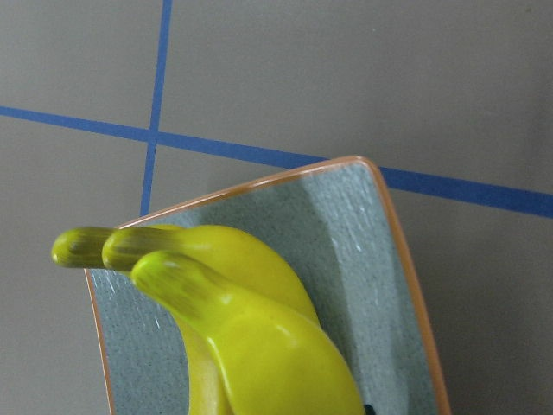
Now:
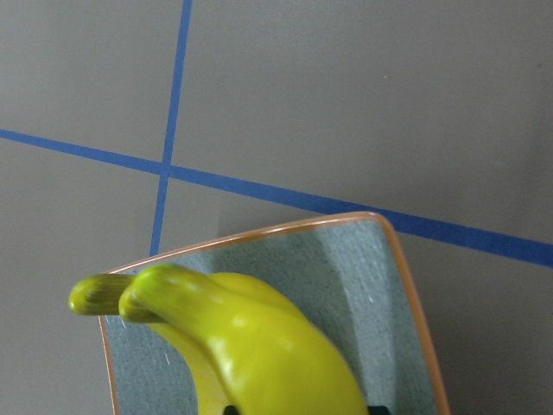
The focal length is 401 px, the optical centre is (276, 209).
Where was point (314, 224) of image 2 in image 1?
[300, 173]
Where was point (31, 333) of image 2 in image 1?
[23, 308]
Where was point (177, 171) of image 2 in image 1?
[165, 137]
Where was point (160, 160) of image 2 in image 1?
[147, 127]
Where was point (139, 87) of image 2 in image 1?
[125, 53]
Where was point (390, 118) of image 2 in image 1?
[379, 71]
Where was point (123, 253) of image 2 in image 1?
[113, 223]
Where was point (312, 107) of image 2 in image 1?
[299, 64]
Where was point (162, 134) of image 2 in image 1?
[149, 100]
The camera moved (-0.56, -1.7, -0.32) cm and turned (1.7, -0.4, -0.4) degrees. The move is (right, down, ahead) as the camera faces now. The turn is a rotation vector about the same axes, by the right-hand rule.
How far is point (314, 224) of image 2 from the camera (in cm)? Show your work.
Match in image 1: (300, 173)
Lens distortion: small
With the camera's turn undone = (300, 173) rotated by (-1.7, 0.4, 0.4) degrees = (303, 185)
Parallax in y = 185 - 224 = -39 px
Pixels from centre = 185 - 209 = -24 px
Depth = (focal length · move down - pixels from centre · move ahead) / parallax = (401 · (-1.7) - (-24) · (-0.32)) / (-39) = (-681.7 - 7.68) / (-39) = -689.38 / (-39) = 17.7 cm
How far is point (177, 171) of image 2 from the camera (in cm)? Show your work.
Match in image 1: (165, 137)
Lens distortion: small
With the camera's turn undone = (165, 137) rotated by (-1.7, 0.4, 0.4) degrees = (169, 149)
Parallax in y = 149 - 171 = -22 px
Pixels from centre = 149 - 209 = -60 px
Depth = (focal length · move down - pixels from centre · move ahead) / parallax = (401 · (-1.7) - (-60) · (-0.32)) / (-22) = (-681.7 - 19.2) / (-22) = -700.9 / (-22) = 31.9 cm
